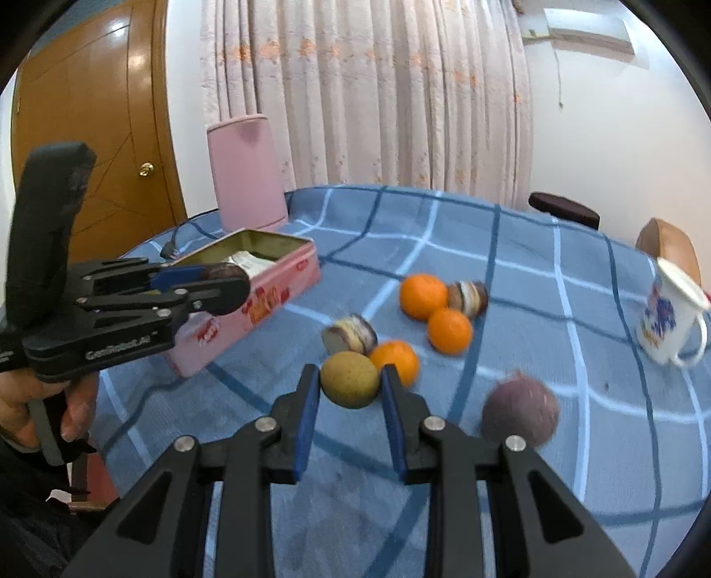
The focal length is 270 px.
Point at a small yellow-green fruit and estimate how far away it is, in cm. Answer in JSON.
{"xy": [349, 376], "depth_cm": 10.9}
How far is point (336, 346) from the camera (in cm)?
20.6
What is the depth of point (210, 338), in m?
0.217
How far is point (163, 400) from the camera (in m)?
0.175
